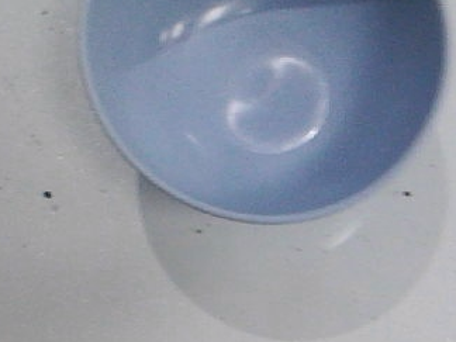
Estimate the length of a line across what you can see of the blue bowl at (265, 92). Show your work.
Real size ≈ 12.6 cm
Edge pixels: (90, 94), (435, 94)
Size in the image = 435 - 90 = 345 px
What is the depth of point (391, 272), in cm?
30.0
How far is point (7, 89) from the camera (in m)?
0.311
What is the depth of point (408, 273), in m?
0.299
